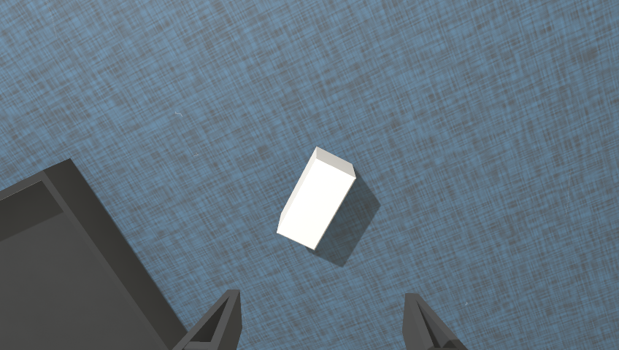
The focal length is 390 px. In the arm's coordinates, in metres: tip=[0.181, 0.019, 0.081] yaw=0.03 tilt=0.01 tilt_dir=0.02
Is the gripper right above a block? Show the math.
Block: at (316, 198)
Going straight down, the gripper lands at: (320, 192)
Offset right in the image ≈ -0.002 m
Offset up in the image ≈ -0.003 m
Image right, in the arm's axes = (cos(yaw), sin(yaw)) = (cos(0.03), sin(0.03)) = (1.000, 0.030)
Image up, in the arm's axes = (-sin(yaw), cos(yaw)) = (-0.030, 1.000)
Move = offset right × image right + offset up × image up = -0.002 × (1.000, 0.030) + (-0.003) × (-0.030, 1.000) = (-0.002, -0.003) m
New position = tip + move = (0.181, 0.019) + (-0.002, -0.003) = (0.179, 0.016) m
Length of the move = √((-0.002)² + (-0.003)²) = 0.004 m
Lined up (within 0.02 m)? 0.004 < 0.02, so yes
